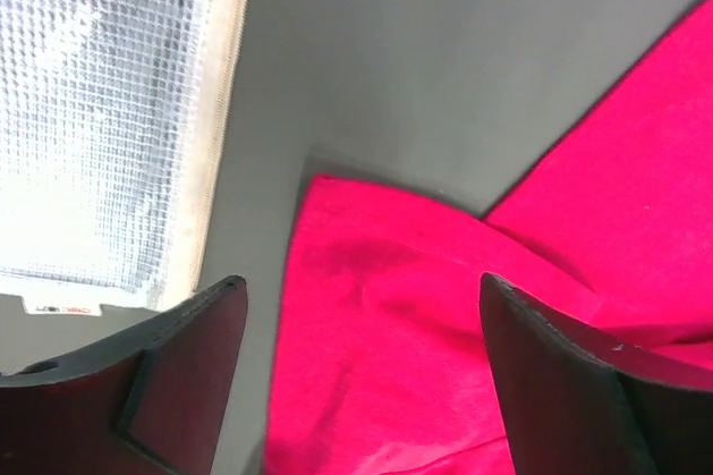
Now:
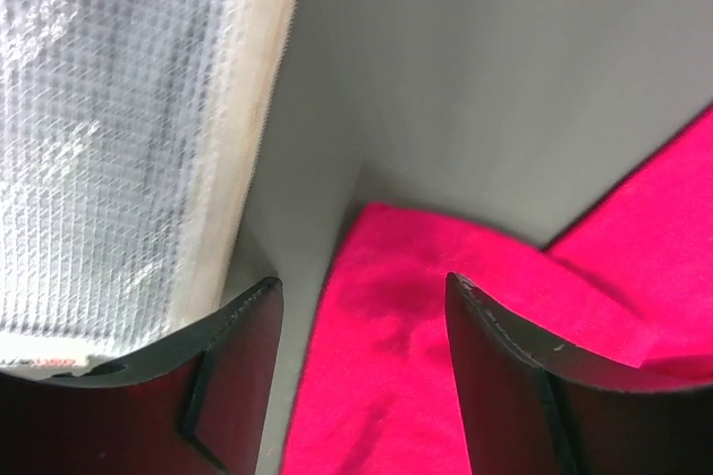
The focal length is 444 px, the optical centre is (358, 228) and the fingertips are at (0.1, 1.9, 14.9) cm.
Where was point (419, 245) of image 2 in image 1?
[366, 212]
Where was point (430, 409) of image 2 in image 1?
[390, 363]
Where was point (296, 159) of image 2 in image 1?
[255, 140]
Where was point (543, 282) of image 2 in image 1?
[484, 247]
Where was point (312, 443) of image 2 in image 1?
[293, 399]
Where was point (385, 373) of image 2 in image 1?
[349, 329]
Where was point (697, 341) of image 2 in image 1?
[648, 308]
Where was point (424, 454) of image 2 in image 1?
[389, 406]
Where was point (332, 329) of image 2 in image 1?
[300, 288]
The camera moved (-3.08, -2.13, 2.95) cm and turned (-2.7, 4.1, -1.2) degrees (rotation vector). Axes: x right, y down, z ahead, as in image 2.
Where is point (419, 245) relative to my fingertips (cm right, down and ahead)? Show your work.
In image 1: (366, 212)
Lens distortion: small
Corrected for the turn = (366, 212) rotated by (2.7, -4.1, 1.2) degrees = (335, 191)
Parallax in x = 335 - 419 = -84 px
Pixels from centre = 335 - 358 = -23 px
Depth = (focal length × move right - pixels from centre × move ahead) / parallax = (444 × (-3.08) - (-23) × 2.95) / (-84) = (-1367.52 - (-67.85)) / (-84) = -1299.67 / (-84) = 15.5 cm
Right of the camera = (x - centre x) × depth / focal length = (419 - 358) × 15.5 / 444 = 2.1 cm
Down from the camera = (y - centre y) × depth / focal length = (245 - 228) × 15.5 / 444 = 0.6 cm
From the fingertips = (right, down, depth) - fingertips = (2.1, 0.6, 15.5) - (0.1, 1.9, 14.9) = (2.0, -1.3, 0.6) cm
Is that point where the fingertips would close? maybe
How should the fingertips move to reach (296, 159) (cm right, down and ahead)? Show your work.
In image 1: (255, 140)
Lens distortion: small
Corrected for the turn = (255, 140) rotated by (2.7, -4.1, 1.2) degrees = (222, 114)
Parallax in x = 222 - 296 = -74 px
Pixels from centre = 222 - 358 = -136 px
Depth = (focal length × move right - pixels from centre × move ahead) / parallax = (444 × (-3.08) - (-136) × 2.95) / (-74) = (-1367.52 - (-401.2)) / (-74) = -966.32 / (-74) = 13.1 cm
Right of the camera = (x - centre x) × depth / focal length = (296 - 358) × 13.1 / 444 = -1.8 cm
Down from the camera = (y - centre y) × depth / focal length = (159 - 228) × 13.1 / 444 = -2.0 cm
From the fingertips = (right, down, depth) - fingertips = (-1.8, -2.0, 13.1) - (0.1, 1.9, 14.9) = (-1.9, -3.9, -1.8) cm
Is that point where the fingertips would close? no
